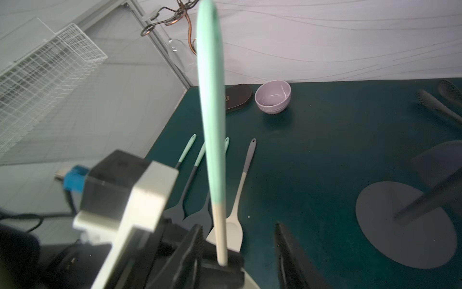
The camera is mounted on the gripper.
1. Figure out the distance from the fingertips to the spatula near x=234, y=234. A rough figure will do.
The fingertips are 33 cm from the spatula near x=234, y=234.
